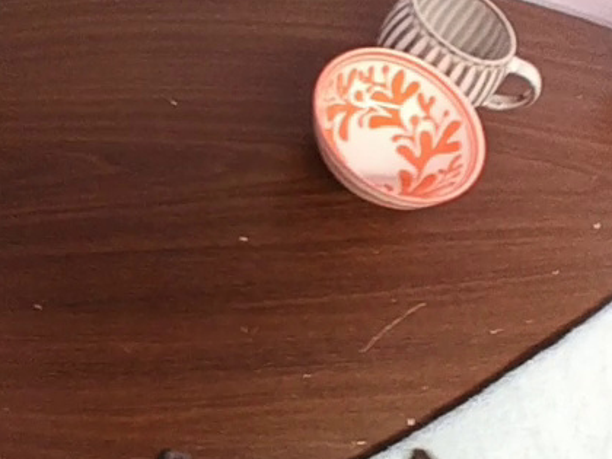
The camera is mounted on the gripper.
How far into the scene is the spot at column 391, row 398, counting from the camera? (Unit: cm) -> 28.3 cm
Please determine how far apart the towel near column 596, row 411 and the spot at column 89, row 143 are. (Unit: cm) -> 41.2 cm
Is the spot at column 89, row 143 further away from the camera than the spot at column 293, row 9? -> No
From this vantage point, how far off is the towel near column 596, row 411? (Unit: cm) -> 31.2 cm
Looking at this photo, what's the depth of the spot at column 193, row 96? (Unit: cm) -> 32.9 cm
11 cm — is the spot at column 369, row 445 closer than that to the camera? -> No
Find the distance between the spot at column 379, row 343 and the spot at column 369, row 445. (Unit: cm) -> 6.3 cm
